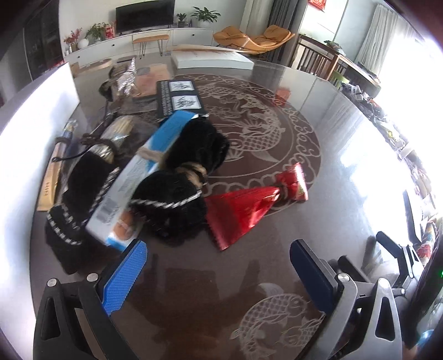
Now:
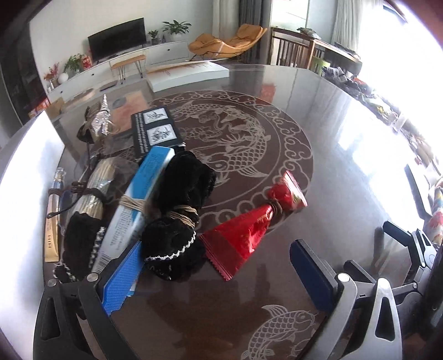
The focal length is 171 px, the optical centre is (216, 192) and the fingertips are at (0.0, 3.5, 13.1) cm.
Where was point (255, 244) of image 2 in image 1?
[257, 220]
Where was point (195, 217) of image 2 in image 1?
[202, 177]
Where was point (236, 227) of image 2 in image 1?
[242, 199]
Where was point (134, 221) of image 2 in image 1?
[148, 170]
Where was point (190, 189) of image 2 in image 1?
[201, 148]
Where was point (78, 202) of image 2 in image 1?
[89, 150]
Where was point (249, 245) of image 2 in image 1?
[252, 219]
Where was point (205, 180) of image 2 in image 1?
[218, 145]
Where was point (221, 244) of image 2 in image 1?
[225, 211]
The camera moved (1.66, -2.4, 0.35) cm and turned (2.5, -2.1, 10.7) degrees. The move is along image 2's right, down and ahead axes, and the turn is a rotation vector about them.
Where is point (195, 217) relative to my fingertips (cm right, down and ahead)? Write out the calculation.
Same point in image 1: (202, 177)
Lens distortion: small
Corrected for the turn = (202, 177) rotated by (-2.5, 2.1, -10.7) degrees = (206, 187)
Parallax in y = 187 - 217 = -30 px
Pixels from centre = 187 - 192 = -5 px
Depth = (focal length · move down - pixels from centre · move ahead) / parallax = (171 · (-2.4) - (-5) · 0.35) / (-30) = (-410.4 - (-1.75)) / (-30) = -408.65 / (-30) = 13.6 cm
Right of the camera = (x - centre x) · depth / focal length = (195 - 216) · 13.6 / 171 = -1.7 cm
Down from the camera = (y - centre y) · depth / focal length = (217 - 192) · 13.6 / 171 = 2.0 cm
From the fingertips = (right, down, depth) - fingertips = (-1.7, 2.0, 13.6) - (0.0, 3.5, 13.1) = (-1.7, -1.5, 0.5) cm
Between the fingers? maybe
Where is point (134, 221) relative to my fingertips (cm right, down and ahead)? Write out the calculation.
Same point in image 1: (148, 170)
Lens distortion: too large to triangulate
Depth ≈ 12.2 cm
Right of the camera ≈ -6.5 cm
Down from the camera ≈ 2.3 cm
From the fingertips = (right, down, depth) - fingertips = (-6.5, 2.3, 12.2) - (0.0, 3.5, 13.1) = (-6.5, -1.2, -0.9) cm
Between the fingers? no
